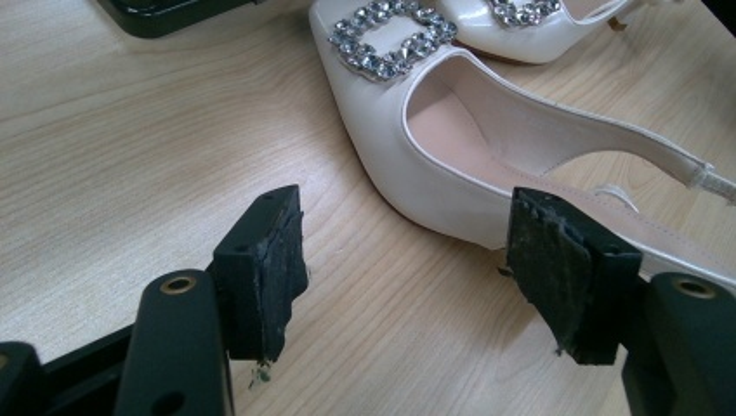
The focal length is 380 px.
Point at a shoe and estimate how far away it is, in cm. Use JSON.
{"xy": [459, 137], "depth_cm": 20.6}
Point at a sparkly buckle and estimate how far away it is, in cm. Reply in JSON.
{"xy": [387, 66], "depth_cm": 16.1}
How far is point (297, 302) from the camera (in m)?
0.157
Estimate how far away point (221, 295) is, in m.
0.072
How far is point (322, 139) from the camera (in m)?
0.187
